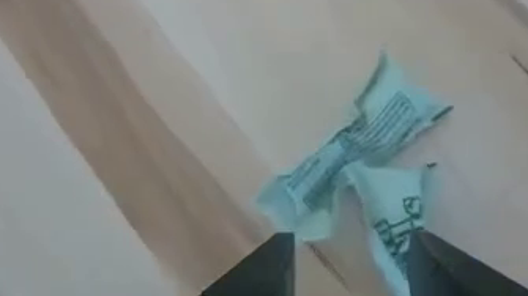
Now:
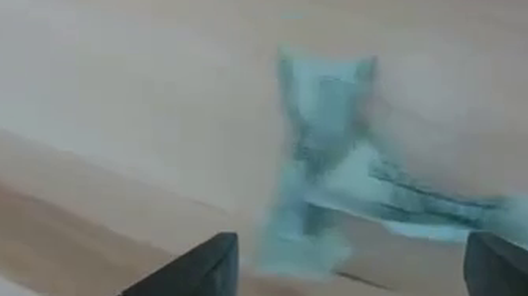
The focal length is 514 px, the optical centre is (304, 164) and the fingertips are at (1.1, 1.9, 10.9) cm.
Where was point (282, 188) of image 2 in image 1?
[314, 156]
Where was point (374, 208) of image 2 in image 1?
[377, 217]
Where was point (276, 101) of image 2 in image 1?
[356, 93]
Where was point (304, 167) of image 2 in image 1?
[341, 150]
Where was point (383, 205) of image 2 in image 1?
[386, 221]
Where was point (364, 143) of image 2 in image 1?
[413, 172]
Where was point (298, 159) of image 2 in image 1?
[338, 140]
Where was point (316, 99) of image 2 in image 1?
[382, 107]
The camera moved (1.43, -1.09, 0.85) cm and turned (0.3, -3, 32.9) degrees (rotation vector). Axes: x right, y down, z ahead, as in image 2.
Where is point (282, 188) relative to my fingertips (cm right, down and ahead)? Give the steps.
Match in image 1: (314, 156)
Lens distortion: small
Without the rotation = (314, 156) rotated by (-0.3, 3, -32.9) degrees = (334, 147)
Disparity in x = 334 - 282 = 52 px
Pixels from centre = 334 - 304 = 30 px
Depth = (focal length · move right - pixels from centre · move ahead) / disparity = (514 · 1.43 - 30 · 0.85) / 52 = (735.02 - 25.5) / 52 = 709.52 / 52 = 13.6 cm
Right of the camera = (x - centre x) · depth / focal length = (282 - 304) · 13.6 / 514 = -0.6 cm
Down from the camera = (y - centre y) · depth / focal length = (188 - 164) · 13.6 / 514 = 0.6 cm
Offset = (right, down, depth) - fingertips = (-0.6, 0.6, 13.6) - (1.1, 1.9, 10.9) = (-1.7, -1.3, 2.7) cm
Between the fingers? no
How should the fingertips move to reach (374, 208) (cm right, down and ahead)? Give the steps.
Match in image 1: (377, 217)
Lens distortion: small
Without the rotation = (377, 217) rotated by (-0.3, 3, -32.9) degrees = (421, 164)
Disparity in x = 421 - 374 = 47 px
Pixels from centre = 421 - 304 = 117 px
Depth = (focal length · move right - pixels from centre · move ahead) / disparity = (514 · 1.43 - 117 · 0.85) / 47 = (735.02 - 99.45) / 47 = 635.57 / 47 = 13.5 cm
Right of the camera = (x - centre x) · depth / focal length = (374 - 304) · 13.5 / 514 = 1.8 cm
Down from the camera = (y - centre y) · depth / focal length = (208 - 164) · 13.5 / 514 = 1.2 cm
Offset = (right, down, depth) - fingertips = (1.8, 1.2, 13.5) - (1.1, 1.9, 10.9) = (0.7, -0.7, 2.6) cm
Between the fingers? no
